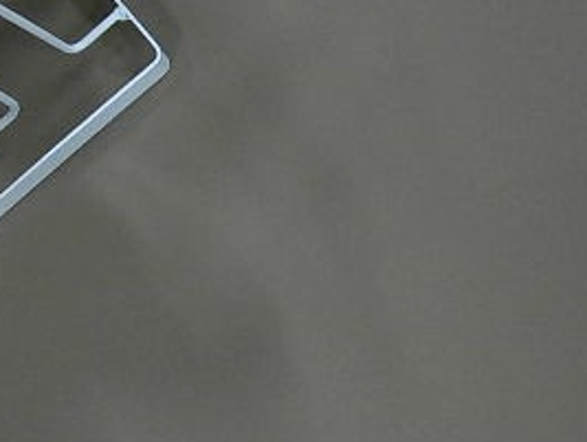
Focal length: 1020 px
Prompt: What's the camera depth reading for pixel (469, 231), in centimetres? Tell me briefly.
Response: Looks like 39.0 centimetres.

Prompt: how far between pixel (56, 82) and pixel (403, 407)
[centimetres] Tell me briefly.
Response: Around 18.9 centimetres, point to point.

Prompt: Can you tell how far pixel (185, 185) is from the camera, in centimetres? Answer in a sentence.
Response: Pixel (185, 185) sits about 40.5 centimetres away.

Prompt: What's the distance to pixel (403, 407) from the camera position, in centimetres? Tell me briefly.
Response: About 38.3 centimetres.

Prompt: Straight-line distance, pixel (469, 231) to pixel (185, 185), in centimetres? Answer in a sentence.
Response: My estimate is 11.2 centimetres.

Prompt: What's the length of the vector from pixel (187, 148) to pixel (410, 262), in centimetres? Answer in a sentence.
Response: They're about 9.9 centimetres apart.

